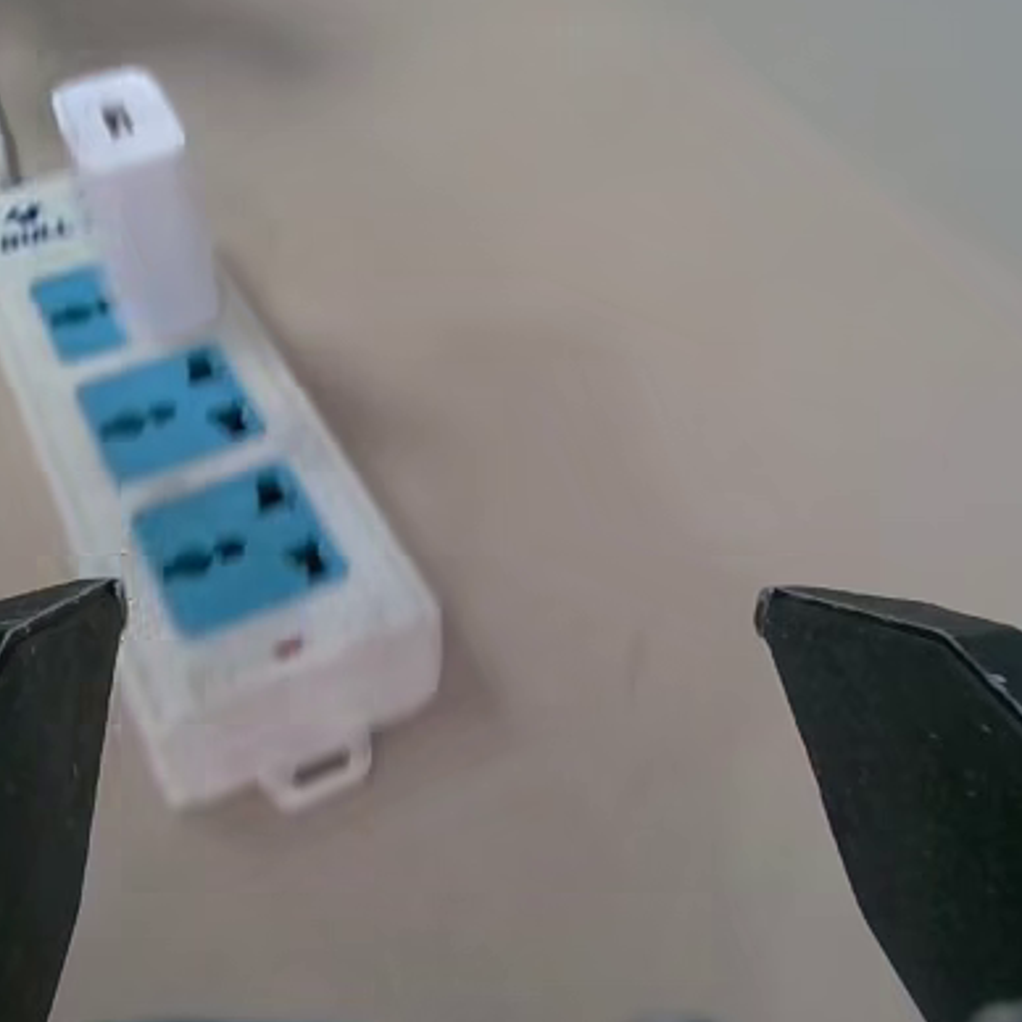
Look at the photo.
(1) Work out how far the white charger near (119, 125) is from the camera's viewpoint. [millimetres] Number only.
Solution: 205
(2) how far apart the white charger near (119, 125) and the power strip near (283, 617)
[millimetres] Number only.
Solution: 104
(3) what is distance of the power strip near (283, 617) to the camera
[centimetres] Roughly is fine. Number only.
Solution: 18
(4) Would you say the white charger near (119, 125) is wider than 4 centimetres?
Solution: no
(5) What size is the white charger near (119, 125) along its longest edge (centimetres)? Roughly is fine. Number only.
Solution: 6
